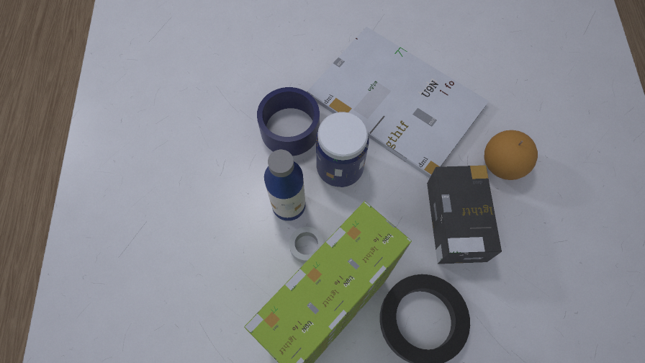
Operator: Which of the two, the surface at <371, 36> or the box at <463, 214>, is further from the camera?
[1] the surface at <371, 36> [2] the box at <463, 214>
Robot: 1
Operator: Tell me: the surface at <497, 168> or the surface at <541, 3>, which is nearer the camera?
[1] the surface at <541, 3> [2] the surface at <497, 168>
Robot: 2
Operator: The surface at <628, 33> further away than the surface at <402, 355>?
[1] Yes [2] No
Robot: 1
